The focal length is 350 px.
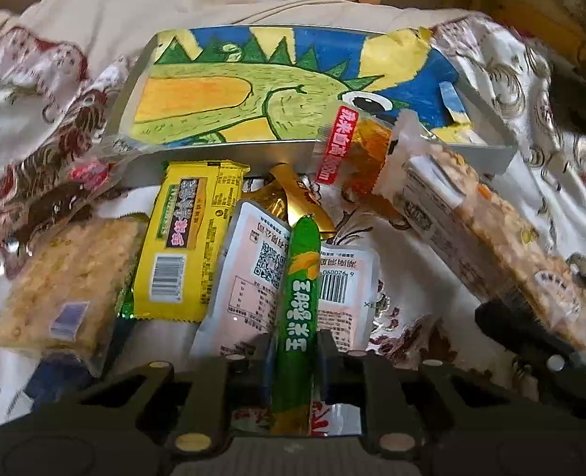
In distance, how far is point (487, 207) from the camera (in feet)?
0.451

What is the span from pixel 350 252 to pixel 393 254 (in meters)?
0.028

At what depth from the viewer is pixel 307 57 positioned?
386 millimetres

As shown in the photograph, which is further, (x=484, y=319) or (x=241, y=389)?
(x=484, y=319)

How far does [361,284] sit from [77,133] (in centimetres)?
25.0

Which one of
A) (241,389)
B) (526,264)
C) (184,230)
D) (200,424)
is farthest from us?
(184,230)

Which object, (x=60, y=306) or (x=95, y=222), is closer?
(x=60, y=306)

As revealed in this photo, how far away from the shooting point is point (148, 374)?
0.087 m

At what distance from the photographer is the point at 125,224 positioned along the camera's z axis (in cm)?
18.5

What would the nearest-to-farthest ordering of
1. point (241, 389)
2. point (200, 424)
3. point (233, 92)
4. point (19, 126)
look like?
point (200, 424)
point (241, 389)
point (19, 126)
point (233, 92)

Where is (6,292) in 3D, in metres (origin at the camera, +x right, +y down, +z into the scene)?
(-0.163, 0.028, 0.146)

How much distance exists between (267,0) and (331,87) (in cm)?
24.5

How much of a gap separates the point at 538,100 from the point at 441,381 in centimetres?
42.8

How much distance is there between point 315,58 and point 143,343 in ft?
1.218

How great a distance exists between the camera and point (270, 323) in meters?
0.170

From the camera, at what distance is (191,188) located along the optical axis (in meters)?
0.201

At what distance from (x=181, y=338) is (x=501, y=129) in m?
0.328

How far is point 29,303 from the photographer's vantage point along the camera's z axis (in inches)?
5.50

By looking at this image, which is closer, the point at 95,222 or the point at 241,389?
the point at 241,389

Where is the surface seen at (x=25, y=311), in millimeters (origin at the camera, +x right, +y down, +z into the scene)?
(-137, 35, 135)

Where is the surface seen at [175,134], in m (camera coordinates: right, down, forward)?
(-0.102, -0.091, 0.282)

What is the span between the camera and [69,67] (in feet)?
0.955

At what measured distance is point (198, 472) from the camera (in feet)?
0.157
